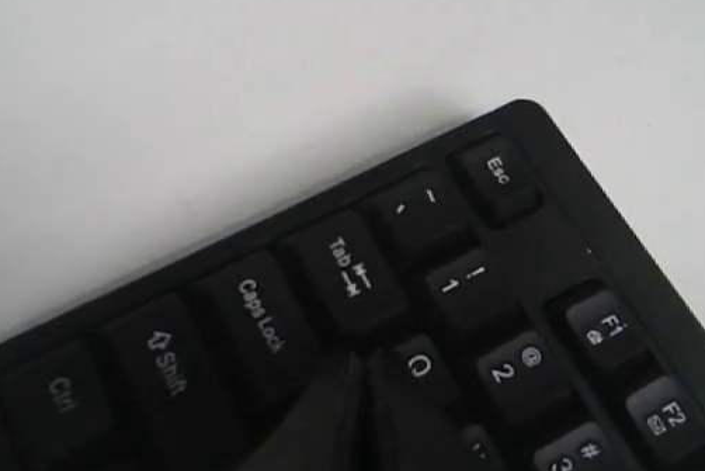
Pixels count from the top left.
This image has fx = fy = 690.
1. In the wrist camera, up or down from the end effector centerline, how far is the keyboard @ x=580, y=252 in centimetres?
up: 2.3 centimeters
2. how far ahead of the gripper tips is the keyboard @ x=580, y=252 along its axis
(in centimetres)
3.1 centimeters
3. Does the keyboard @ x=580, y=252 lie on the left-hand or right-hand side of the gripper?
right
